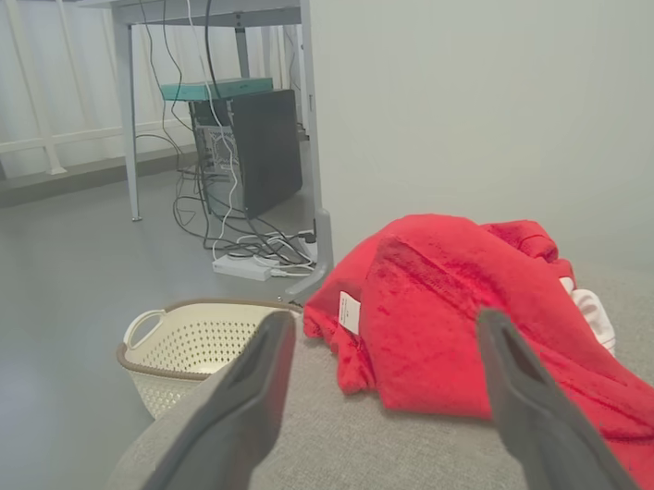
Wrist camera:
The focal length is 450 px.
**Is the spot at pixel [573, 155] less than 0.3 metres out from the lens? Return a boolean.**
False

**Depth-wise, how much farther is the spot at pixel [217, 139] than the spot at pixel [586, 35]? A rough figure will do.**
Approximately 0.9 metres.

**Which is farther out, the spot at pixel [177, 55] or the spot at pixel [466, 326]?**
The spot at pixel [177, 55].

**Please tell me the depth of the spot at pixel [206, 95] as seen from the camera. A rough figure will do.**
Approximately 1.4 metres.

